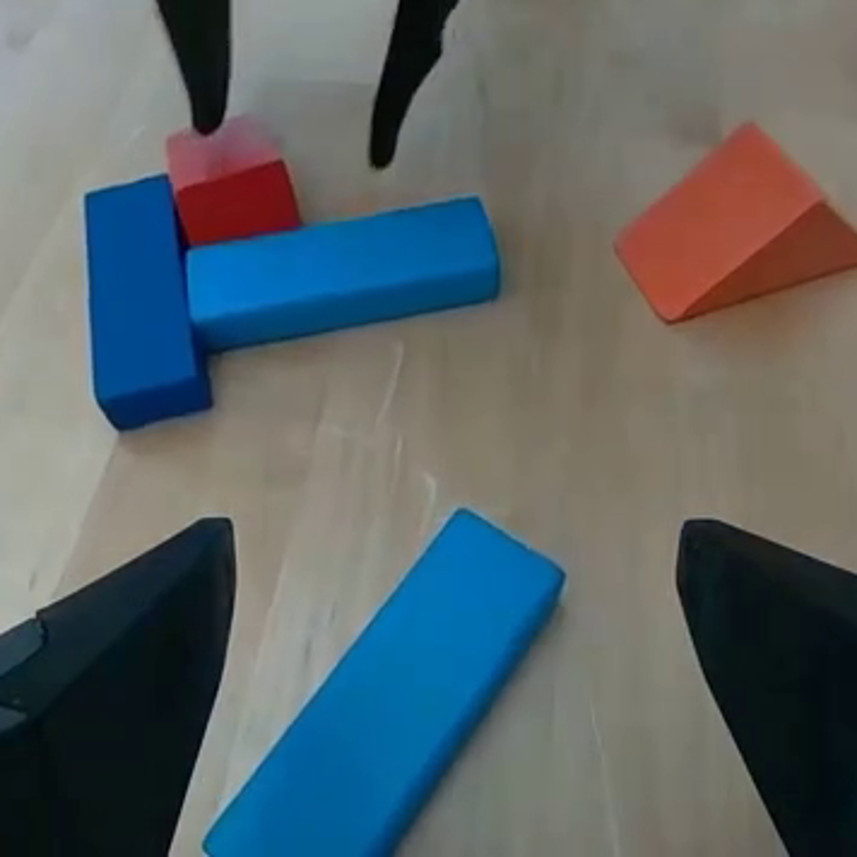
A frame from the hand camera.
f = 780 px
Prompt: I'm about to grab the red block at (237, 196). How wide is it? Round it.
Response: 3 cm

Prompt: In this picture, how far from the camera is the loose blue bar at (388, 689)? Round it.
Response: 14 cm

